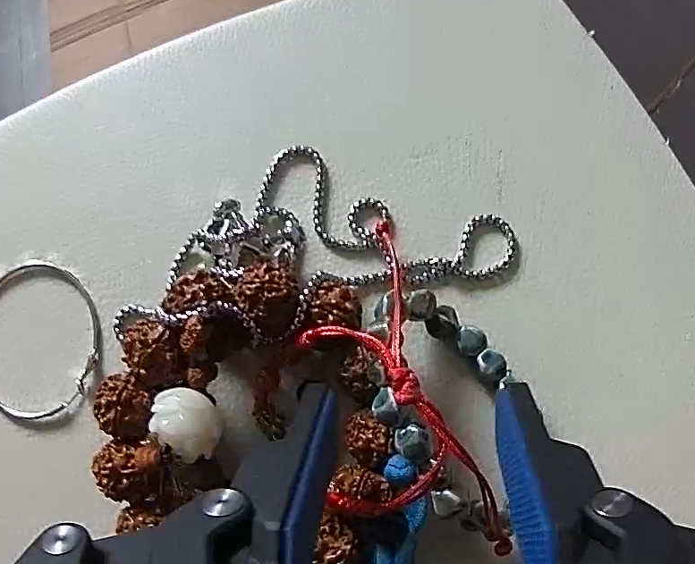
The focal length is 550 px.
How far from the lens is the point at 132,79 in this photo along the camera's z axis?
7.26 inches

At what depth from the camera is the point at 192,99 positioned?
0.182 meters

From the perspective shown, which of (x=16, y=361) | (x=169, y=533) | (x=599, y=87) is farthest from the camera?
(x=599, y=87)

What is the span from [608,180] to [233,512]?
0.535 ft

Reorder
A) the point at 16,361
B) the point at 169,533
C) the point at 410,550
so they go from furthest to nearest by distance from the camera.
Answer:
the point at 16,361 > the point at 410,550 > the point at 169,533

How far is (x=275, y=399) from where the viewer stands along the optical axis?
152mm

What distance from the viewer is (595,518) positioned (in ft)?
0.227

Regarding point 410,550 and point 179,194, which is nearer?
point 410,550

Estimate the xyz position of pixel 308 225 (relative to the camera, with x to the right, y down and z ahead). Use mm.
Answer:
(-12, -17, 171)

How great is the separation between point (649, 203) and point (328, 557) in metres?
0.156

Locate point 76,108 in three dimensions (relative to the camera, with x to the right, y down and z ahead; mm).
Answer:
(-103, -63, 181)

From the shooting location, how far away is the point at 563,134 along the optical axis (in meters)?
0.181

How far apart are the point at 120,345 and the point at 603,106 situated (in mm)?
189

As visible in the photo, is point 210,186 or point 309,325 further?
point 210,186

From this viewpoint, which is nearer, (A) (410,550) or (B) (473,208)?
(A) (410,550)

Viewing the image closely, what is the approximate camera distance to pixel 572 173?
17.7 cm

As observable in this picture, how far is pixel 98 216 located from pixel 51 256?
0.022 m

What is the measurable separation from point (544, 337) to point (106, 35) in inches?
31.85

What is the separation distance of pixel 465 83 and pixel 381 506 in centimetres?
14.4

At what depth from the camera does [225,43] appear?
0.621 feet

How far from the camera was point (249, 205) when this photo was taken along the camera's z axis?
0.566 feet

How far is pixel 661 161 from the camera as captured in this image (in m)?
0.178

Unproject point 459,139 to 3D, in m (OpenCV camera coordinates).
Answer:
(0.037, -0.048, 0.180)
